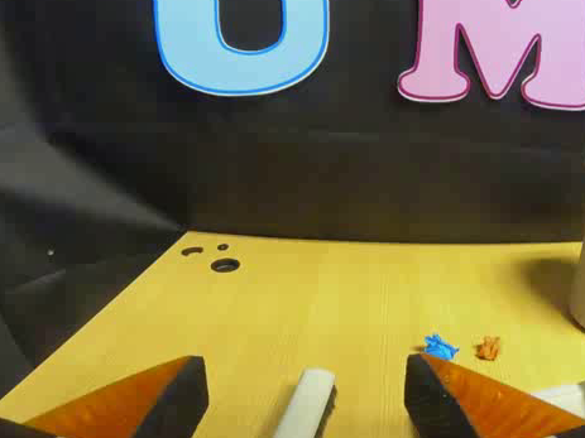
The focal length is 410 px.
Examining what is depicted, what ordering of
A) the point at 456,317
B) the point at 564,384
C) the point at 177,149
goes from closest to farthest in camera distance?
1. the point at 564,384
2. the point at 456,317
3. the point at 177,149

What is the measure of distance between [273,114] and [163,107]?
203 mm

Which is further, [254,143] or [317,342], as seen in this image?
[254,143]

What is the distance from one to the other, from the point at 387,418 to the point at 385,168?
46.4 centimetres

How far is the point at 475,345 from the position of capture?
457mm

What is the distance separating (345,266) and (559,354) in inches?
15.21

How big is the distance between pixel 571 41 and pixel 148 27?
2.393 ft

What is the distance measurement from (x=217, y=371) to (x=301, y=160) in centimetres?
42.3

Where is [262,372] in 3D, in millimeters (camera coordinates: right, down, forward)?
(-35, 207, 444)

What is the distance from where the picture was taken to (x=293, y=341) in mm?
502

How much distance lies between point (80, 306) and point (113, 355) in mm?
366

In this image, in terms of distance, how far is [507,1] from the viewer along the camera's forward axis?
1.602 ft

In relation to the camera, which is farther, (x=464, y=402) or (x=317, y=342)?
(x=317, y=342)

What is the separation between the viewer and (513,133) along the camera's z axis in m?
0.60

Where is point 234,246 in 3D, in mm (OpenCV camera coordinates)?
(-113, 62, 778)

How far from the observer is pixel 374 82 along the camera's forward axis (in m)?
0.61

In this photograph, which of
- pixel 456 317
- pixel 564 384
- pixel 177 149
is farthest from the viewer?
pixel 177 149

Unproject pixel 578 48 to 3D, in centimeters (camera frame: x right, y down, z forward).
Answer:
(48.0, -30.9, 49.2)

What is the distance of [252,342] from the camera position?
49.9 centimetres

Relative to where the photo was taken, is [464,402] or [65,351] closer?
[464,402]

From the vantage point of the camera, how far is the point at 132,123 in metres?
0.69

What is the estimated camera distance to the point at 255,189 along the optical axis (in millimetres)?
746

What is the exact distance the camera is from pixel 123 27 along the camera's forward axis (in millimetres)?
597
